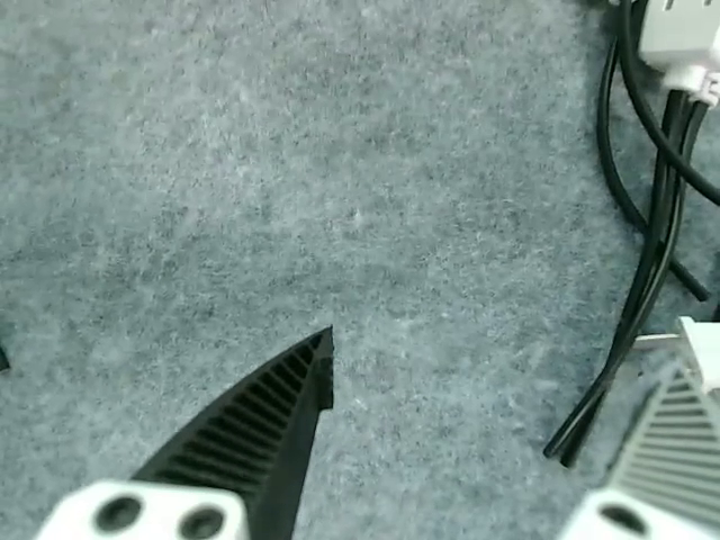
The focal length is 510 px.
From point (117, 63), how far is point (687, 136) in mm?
204

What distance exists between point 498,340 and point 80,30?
0.635ft

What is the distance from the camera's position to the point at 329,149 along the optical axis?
183mm

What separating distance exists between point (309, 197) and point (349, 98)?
3.9 cm

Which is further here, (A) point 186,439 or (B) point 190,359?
(B) point 190,359

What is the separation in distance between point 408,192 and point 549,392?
83 mm

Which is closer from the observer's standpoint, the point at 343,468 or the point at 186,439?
the point at 186,439

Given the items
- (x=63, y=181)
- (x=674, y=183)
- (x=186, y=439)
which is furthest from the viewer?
(x=63, y=181)

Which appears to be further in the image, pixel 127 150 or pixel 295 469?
pixel 127 150

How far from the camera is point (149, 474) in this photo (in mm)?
80

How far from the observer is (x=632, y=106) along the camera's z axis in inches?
6.93

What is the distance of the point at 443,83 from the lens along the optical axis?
7.17 inches

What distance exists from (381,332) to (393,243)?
31 millimetres

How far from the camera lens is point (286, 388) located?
10.6 cm

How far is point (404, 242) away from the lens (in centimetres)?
17.8

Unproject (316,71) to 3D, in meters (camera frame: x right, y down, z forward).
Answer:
(-0.016, -0.073, 0.186)

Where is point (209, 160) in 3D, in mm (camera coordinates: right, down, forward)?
(-55, -40, 186)

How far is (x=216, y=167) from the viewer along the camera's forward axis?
186 mm

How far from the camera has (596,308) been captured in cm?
17.2

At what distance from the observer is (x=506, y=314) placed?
0.570 ft

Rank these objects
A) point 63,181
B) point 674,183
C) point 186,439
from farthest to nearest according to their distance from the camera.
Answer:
point 63,181 > point 674,183 > point 186,439

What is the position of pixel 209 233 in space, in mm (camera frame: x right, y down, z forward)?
(-54, -13, 184)

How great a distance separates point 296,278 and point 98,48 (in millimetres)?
116
